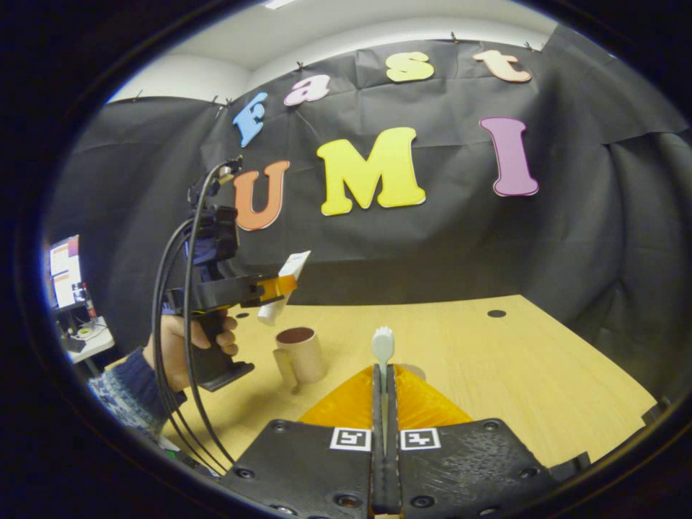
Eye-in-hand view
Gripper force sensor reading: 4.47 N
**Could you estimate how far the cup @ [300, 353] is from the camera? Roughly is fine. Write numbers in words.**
Thirty-three centimetres.

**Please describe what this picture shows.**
A fisheye view shows a gripper above a wooden table, a person's hand holding a second gripper on the left, and large letters on a black backdrop.

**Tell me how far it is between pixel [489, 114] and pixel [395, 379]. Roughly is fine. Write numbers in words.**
Eighty-seven centimetres.

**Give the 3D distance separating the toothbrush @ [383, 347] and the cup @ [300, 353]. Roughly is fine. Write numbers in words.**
Twenty-four centimetres.

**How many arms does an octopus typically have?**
An octopus typically has eight arms.

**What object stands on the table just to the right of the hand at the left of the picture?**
A mug

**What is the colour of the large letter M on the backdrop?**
Yellow

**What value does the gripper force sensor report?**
The gripper force sensor reports 4.47 N.

